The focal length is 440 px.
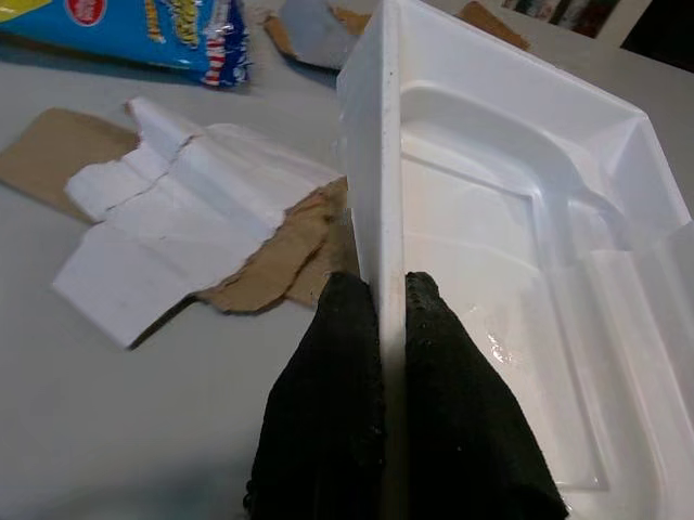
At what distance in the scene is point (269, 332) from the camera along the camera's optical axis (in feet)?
0.52

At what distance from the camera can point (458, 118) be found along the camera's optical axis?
6.21 inches

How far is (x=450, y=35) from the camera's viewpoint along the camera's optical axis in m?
0.14

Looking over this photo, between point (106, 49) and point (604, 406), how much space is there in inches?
10.64

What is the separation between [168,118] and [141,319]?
9.8cm

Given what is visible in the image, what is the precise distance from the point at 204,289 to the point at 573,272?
0.13m

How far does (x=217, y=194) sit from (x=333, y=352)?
0.13 meters

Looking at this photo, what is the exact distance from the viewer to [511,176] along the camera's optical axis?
17.1cm

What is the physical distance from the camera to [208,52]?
255 mm

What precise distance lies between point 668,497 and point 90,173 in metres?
0.22

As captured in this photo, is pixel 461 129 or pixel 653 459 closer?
pixel 653 459

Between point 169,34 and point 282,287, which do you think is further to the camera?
point 169,34

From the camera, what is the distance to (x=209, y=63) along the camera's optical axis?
0.832ft

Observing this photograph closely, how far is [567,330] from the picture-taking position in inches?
5.85

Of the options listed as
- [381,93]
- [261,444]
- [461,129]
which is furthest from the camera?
[461,129]

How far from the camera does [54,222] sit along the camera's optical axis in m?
0.17

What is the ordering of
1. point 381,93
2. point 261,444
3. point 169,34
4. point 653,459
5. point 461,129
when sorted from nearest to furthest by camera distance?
point 261,444
point 381,93
point 653,459
point 461,129
point 169,34

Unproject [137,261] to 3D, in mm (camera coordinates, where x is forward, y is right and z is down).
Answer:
(153, -72, 3)

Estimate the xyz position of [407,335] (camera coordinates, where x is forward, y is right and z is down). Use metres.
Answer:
(0.073, 0.010, 0.014)

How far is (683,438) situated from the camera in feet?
0.42

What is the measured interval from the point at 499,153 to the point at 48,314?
166 mm

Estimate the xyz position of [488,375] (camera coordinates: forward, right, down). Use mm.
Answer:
(65, 21, 18)
